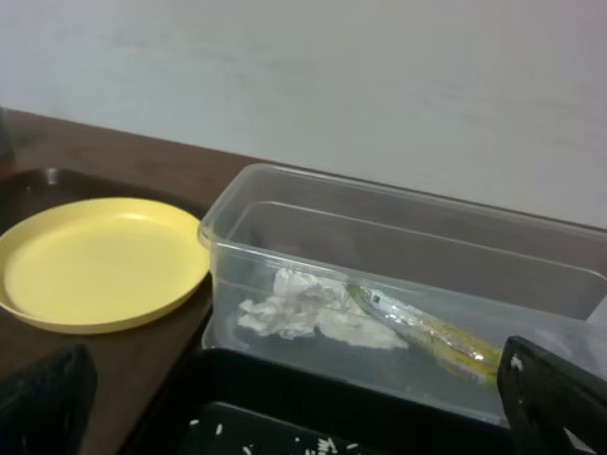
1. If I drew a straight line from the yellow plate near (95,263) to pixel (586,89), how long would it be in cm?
58.0cm
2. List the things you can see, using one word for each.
plate, container, tissue, packet, trays, table, wall, gripper
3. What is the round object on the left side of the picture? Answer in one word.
Plate
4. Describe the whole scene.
A clear plastic container holding crumpled white material and a shiny green and yellow packet sits beside a yellow plate on a dark tray. In front is a black tray with small white bits scattered in it. Behind them is a plain pale wall, and dark gripper fingers show at the lower left and right edges.
